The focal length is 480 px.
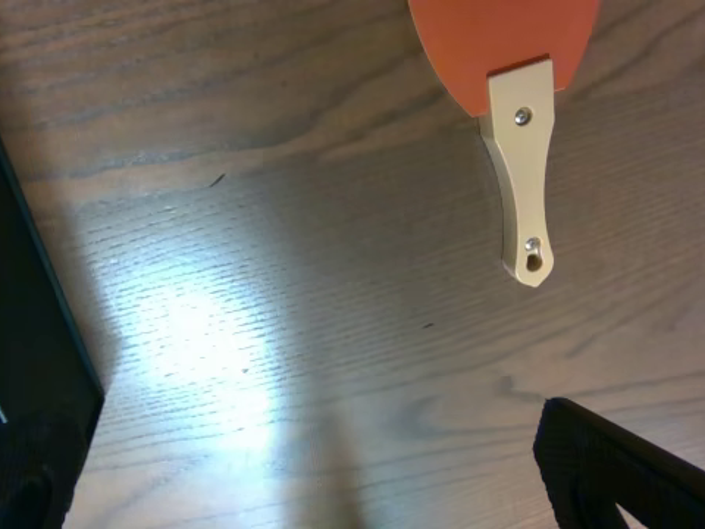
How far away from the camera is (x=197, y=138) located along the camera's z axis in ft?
0.769

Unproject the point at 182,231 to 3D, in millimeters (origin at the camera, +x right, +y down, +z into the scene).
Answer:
(-93, -18, 252)

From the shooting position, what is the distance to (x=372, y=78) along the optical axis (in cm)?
24.3

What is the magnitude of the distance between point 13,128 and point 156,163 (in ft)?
0.221

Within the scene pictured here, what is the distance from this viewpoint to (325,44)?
23.1 cm

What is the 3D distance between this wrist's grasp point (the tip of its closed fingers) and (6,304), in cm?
17.7

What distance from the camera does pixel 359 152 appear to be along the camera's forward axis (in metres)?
0.257

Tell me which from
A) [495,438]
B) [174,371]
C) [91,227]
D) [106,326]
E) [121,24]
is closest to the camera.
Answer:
[121,24]

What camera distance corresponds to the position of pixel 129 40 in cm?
20.9

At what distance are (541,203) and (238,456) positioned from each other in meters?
0.254

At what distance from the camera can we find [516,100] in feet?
0.815

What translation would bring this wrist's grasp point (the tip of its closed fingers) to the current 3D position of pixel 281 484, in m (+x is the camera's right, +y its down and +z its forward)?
(-0.043, 0.127, 0.252)

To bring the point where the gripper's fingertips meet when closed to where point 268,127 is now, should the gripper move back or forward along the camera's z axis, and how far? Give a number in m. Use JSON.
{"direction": "forward", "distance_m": 0.146}

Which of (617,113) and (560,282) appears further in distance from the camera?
(560,282)

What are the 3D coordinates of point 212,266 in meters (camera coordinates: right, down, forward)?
(-0.080, 0.001, 0.265)

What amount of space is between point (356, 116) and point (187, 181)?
3.71 inches

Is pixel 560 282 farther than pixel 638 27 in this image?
Yes

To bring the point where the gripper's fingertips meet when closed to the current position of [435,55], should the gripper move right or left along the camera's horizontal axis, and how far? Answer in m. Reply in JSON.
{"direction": "right", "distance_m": 0.049}

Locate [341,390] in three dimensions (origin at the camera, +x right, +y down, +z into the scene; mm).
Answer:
(-8, 84, 322)

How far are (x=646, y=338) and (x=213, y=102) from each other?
0.339 meters

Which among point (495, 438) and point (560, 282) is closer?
point (560, 282)

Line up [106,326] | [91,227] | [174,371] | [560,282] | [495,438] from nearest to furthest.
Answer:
1. [91,227]
2. [106,326]
3. [174,371]
4. [560,282]
5. [495,438]

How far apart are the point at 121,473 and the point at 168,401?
2.75 inches

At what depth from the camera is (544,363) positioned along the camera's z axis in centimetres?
35.3

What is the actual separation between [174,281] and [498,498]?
322 mm

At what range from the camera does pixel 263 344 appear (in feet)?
0.963

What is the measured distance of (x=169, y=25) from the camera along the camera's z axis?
0.211 meters
